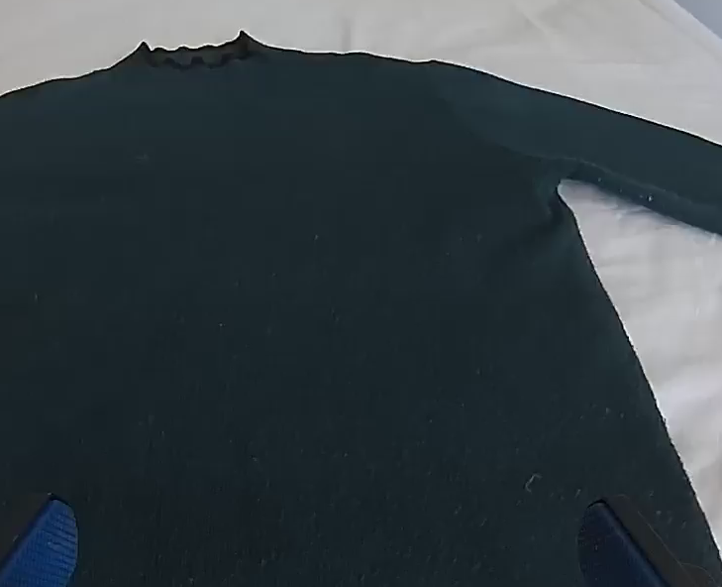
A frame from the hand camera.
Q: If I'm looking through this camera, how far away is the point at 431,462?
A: 28.2 cm
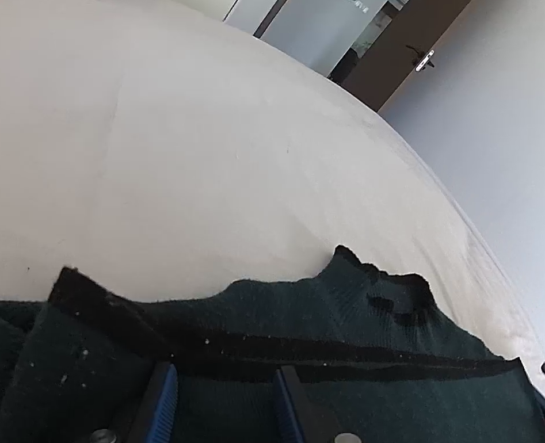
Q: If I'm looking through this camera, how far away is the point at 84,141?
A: 17.3 cm
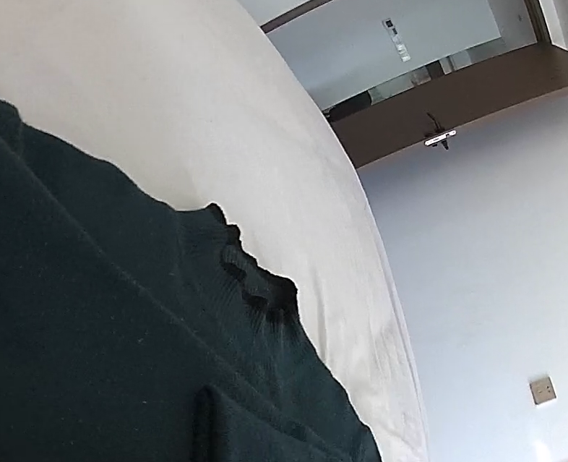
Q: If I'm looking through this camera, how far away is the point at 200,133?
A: 35.4 cm
